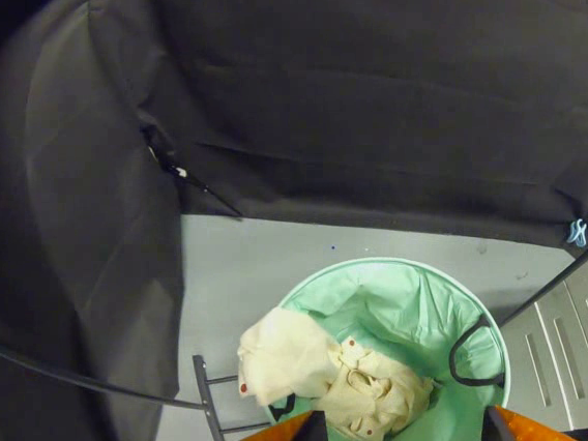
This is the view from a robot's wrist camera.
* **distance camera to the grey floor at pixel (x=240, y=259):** 115 cm
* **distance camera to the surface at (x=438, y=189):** 96 cm
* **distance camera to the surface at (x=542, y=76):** 54 cm
